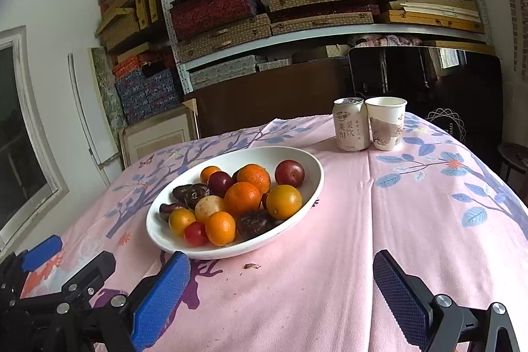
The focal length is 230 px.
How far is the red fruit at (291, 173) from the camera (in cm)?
32.5
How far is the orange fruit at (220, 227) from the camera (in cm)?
24.4
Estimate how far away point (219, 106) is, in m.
1.179
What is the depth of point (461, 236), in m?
0.174
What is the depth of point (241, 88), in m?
1.127
